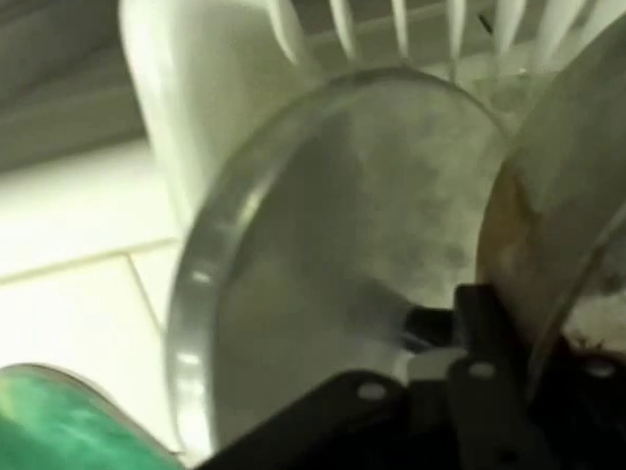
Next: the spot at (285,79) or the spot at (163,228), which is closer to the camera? The spot at (285,79)
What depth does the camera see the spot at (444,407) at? 122 mm
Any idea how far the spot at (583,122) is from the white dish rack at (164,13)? 108 mm
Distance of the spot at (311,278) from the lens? 215 mm
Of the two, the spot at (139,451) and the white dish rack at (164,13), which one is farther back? The spot at (139,451)
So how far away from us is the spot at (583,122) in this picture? 138 mm
